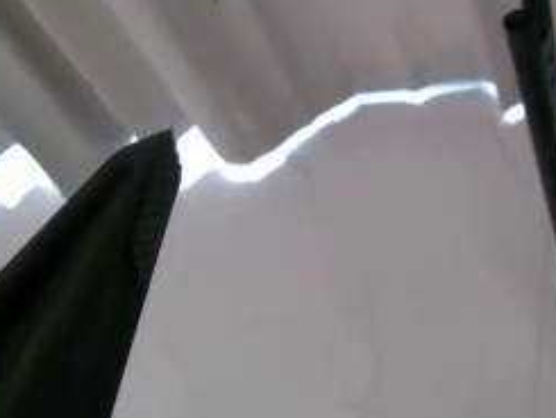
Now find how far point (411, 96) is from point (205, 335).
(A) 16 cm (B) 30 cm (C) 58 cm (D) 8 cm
(C) 58 cm
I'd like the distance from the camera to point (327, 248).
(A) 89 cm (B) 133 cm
(B) 133 cm
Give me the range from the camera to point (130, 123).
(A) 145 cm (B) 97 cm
(A) 145 cm
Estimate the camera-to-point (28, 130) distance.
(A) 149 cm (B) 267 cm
(A) 149 cm
